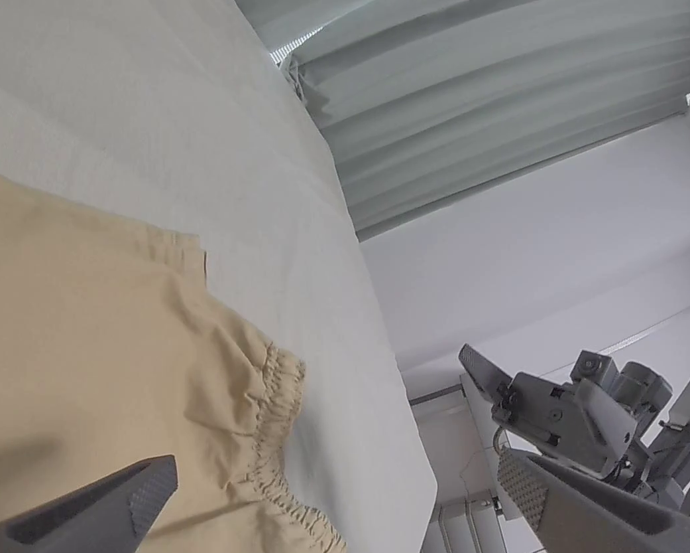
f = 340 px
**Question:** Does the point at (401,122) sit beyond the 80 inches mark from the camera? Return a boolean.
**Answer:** false

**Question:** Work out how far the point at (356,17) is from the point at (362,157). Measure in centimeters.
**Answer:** Straight line: 71.6 centimeters.

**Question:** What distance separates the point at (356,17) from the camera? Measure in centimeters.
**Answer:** About 101.9 centimeters.

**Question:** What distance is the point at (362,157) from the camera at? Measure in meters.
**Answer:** About 1.672 meters.

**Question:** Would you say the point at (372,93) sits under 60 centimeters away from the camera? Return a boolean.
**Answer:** false

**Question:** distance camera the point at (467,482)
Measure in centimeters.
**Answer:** Somewhere near 221.4 centimeters.

